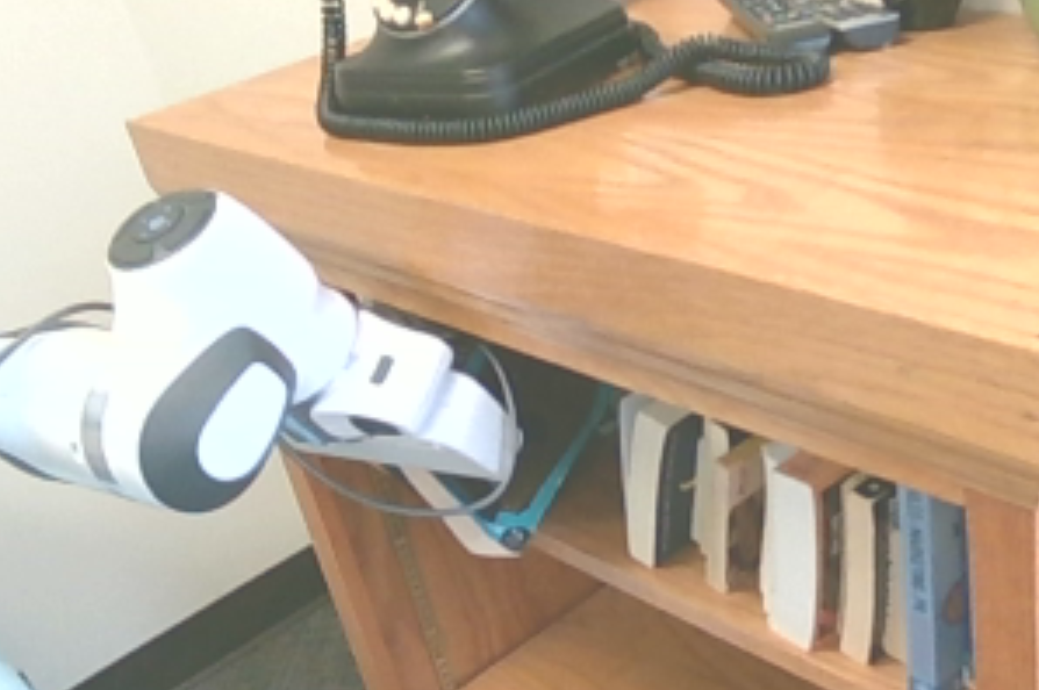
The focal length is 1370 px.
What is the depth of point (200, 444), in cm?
74.0
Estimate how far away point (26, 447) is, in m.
0.788
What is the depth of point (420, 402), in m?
0.835
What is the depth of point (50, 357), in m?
0.785
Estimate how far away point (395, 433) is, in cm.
84.2
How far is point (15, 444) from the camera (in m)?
0.788
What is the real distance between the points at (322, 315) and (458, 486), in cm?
19.0
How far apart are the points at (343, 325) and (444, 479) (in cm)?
16.1
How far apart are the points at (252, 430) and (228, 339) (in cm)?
5.2
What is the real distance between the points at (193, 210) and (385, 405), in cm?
15.8
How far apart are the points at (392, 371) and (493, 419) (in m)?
0.072
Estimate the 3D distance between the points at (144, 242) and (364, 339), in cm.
14.6
